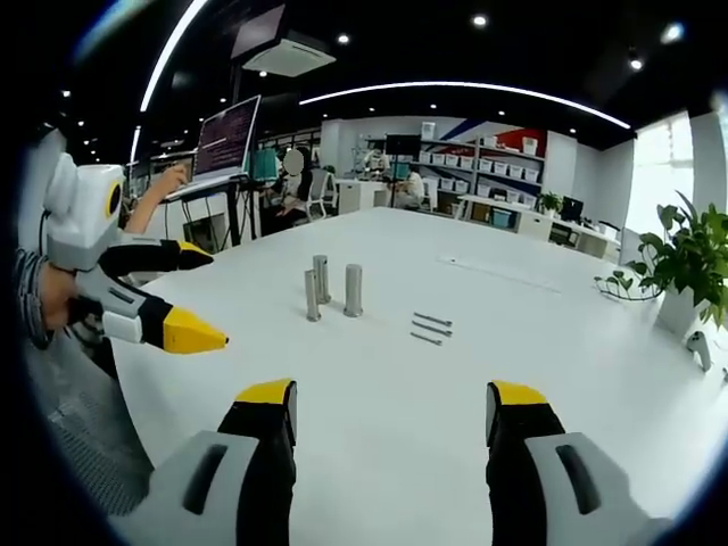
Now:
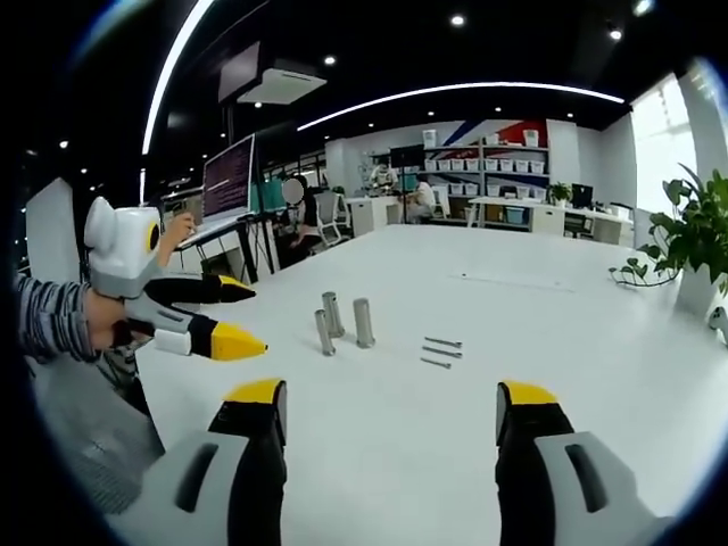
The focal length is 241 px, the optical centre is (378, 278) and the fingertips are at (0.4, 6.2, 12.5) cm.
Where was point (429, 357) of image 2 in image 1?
[419, 333]
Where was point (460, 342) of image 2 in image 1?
[450, 321]
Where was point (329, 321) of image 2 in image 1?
[317, 285]
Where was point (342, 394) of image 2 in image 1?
[328, 362]
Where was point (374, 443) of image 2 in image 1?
[363, 416]
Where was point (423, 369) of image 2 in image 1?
[412, 345]
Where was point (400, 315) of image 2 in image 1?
[390, 289]
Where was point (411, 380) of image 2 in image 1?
[399, 355]
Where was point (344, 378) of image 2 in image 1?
[330, 347]
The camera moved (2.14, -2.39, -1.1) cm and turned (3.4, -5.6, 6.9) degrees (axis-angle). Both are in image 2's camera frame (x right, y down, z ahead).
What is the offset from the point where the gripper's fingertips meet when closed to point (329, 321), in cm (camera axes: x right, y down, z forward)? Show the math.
Same point in image 1: (317, 285)
Lens distortion: too large to triangulate
Estimated depth ≈ 33.2 cm
Right of the camera ≈ -6.9 cm
Down from the camera ≈ 6.1 cm
From the fingertips = (right, down, depth) − fingertips = (-6.9, 6.1, 33.2) − (0.4, 6.2, 12.5) = (-7.3, -0.1, 20.7) cm
Would the fingertips close on that exact spot? no
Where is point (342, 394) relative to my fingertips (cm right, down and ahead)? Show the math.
Same point in image 1: (328, 362)
Lens distortion: small
Corrected for the turn = (328, 362) rotated by (-3.4, 5.6, -6.9) degrees = (363, 381)
Disparity in x = 363 − 342 = 21 px
Pixels from centre = 363 − 378 = -15 px
Depth = (focal length × move right − pixels from centre × move ahead) / disparity = (241 × 2.14 − (-15) × (-1.1)) / 21 = (515.74 − 16.5) / 21 = 499.24 / 21 = 23.8 cm
Right of the camera ≈ -3.9 cm
Down from the camera ≈ 12.6 cm
From the fingertips = (right, down, depth) − fingertips = (-3.9, 12.6, 23.8) − (0.4, 6.2, 12.5) = (-4.3, 6.4, 11.3) cm
Would the fingertips close on that exact spot? no
